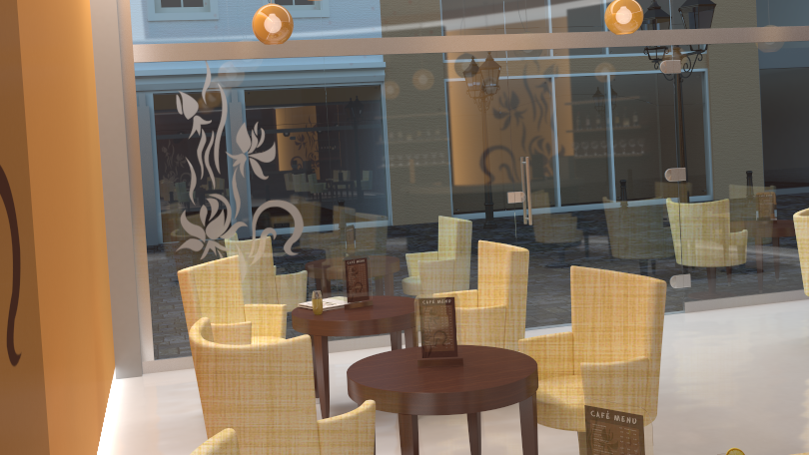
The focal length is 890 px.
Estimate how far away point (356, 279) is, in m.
5.70
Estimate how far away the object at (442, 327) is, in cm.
406.9
